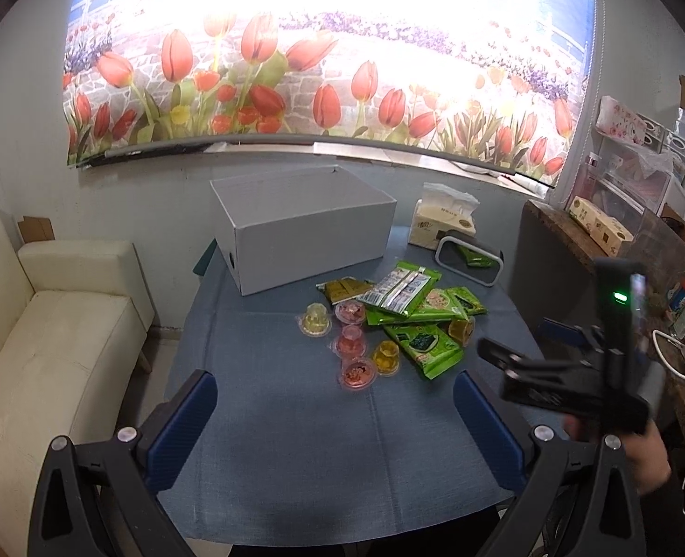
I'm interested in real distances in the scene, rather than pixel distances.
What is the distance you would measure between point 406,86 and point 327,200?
0.330 m

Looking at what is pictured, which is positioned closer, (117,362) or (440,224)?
(440,224)

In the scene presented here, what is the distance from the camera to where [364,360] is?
1.053 feet

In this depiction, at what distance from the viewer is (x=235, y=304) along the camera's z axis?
0.412 meters

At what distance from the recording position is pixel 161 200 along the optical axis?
2.168 ft

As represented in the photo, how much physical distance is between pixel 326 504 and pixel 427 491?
0.108m

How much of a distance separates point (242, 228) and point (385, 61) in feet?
1.575

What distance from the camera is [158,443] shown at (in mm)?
59

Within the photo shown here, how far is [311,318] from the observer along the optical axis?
1.256 ft

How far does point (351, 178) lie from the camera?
0.584m

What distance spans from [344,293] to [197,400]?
34.7cm

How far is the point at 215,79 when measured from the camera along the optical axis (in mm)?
468

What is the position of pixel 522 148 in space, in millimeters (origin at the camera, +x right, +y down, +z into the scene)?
(505, -369, 628)

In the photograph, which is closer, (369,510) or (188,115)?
(369,510)

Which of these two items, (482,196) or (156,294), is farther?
(156,294)

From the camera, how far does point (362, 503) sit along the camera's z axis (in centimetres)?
22.2

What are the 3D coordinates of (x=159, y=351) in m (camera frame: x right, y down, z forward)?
(-0.732, 0.288, 0.955)

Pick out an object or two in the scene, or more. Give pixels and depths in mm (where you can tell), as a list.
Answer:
- white sofa (49, 340)
- grey cardboard box (296, 232): 410 mm
- small grey bin (471, 258): 528 mm
- tissue box (443, 223): 562 mm
